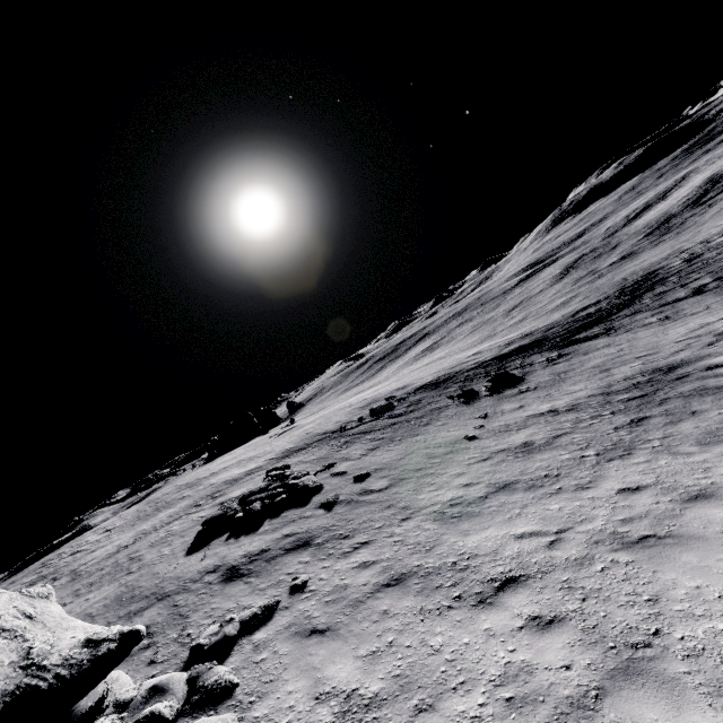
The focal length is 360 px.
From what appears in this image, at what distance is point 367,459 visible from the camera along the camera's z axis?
17.2 metres

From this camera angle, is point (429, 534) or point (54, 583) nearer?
point (429, 534)

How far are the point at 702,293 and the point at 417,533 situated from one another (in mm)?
25864

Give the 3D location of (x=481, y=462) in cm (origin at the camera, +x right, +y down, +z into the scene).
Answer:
(416, 350, 1250)

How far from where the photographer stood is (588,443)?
11.1 meters

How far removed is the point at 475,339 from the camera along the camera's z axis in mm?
50312

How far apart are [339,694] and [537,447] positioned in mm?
9514

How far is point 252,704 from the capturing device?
5.53m

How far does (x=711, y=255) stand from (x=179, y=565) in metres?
39.4

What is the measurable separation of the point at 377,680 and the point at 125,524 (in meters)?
27.8

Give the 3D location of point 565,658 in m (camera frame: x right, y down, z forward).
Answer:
(2.57, 3.74, 4.55)

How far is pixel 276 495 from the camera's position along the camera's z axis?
49.6ft

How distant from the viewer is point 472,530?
328 inches

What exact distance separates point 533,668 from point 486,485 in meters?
6.18

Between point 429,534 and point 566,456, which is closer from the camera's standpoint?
point 429,534

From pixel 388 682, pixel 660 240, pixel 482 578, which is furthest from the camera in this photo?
pixel 660 240

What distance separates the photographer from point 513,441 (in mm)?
13531

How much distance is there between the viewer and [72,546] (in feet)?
86.4

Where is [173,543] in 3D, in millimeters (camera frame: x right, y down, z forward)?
(-7565, 7338, 14539)

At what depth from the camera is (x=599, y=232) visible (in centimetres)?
7844

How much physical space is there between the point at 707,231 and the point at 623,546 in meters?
42.9

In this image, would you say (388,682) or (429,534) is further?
(429,534)

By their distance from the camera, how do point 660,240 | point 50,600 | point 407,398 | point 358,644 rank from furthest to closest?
1. point 660,240
2. point 407,398
3. point 50,600
4. point 358,644
